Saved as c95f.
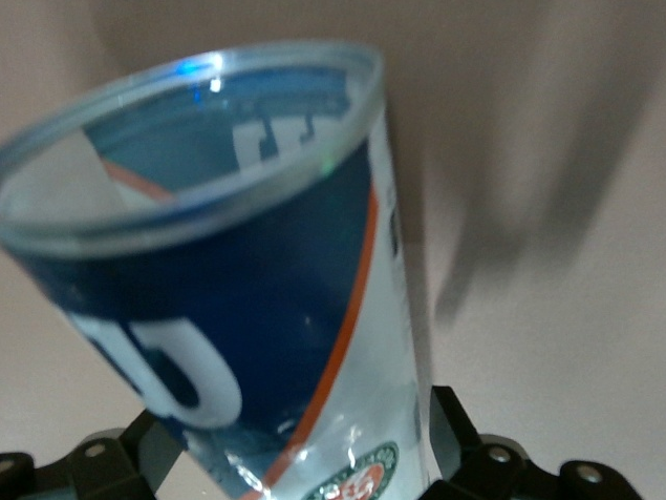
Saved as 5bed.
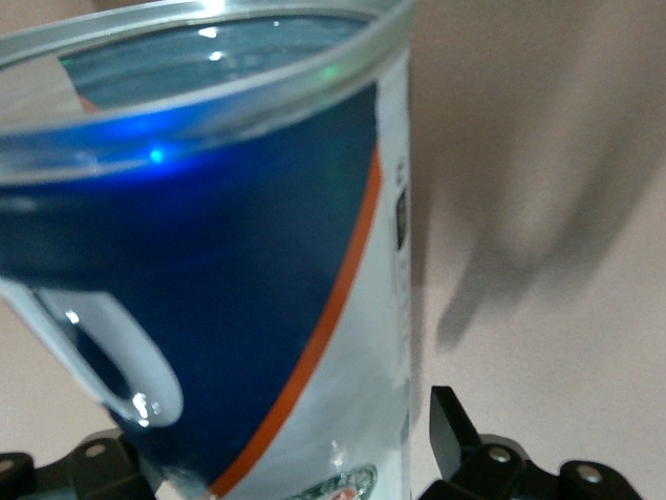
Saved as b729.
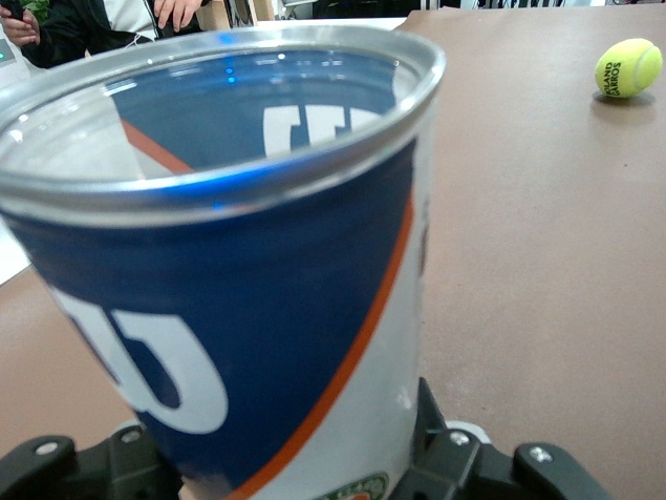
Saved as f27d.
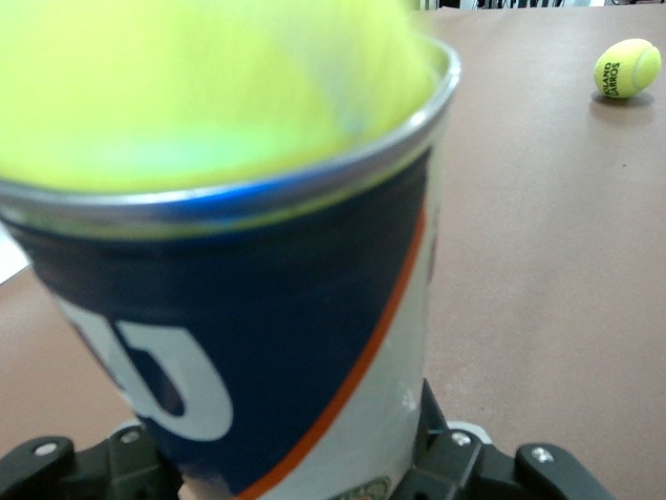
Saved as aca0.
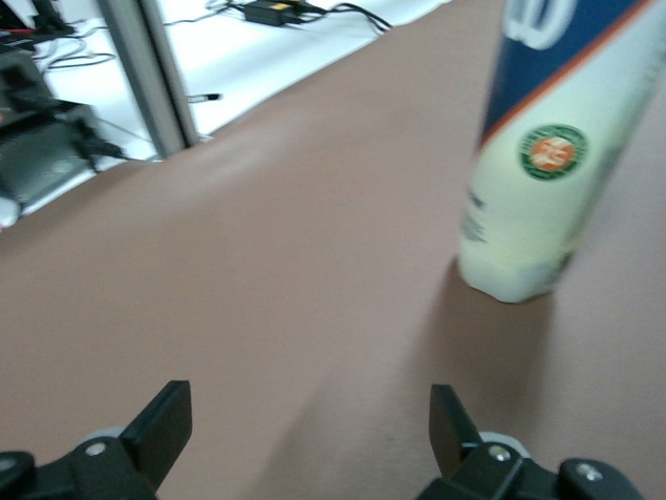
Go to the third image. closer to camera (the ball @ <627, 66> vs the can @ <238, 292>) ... The can
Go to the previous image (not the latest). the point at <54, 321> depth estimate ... 33.0 centimetres
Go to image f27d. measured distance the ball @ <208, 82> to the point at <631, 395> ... 27.0 centimetres
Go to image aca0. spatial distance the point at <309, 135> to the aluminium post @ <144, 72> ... 17.2 centimetres
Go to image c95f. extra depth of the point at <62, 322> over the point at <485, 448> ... 7.4 centimetres
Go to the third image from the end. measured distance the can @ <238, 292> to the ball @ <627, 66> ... 61.1 centimetres
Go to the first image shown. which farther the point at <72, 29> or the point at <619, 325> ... The point at <619, 325>
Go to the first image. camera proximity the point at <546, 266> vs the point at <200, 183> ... The point at <200, 183>
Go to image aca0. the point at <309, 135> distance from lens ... 45.7 centimetres
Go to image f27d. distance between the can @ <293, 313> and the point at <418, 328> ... 8.6 centimetres
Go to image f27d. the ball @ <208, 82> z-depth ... 7.9 centimetres
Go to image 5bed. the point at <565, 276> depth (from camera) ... 13.0 centimetres
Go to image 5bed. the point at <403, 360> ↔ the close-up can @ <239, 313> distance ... 8.2 centimetres
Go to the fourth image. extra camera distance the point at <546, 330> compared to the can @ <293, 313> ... 20.0 centimetres
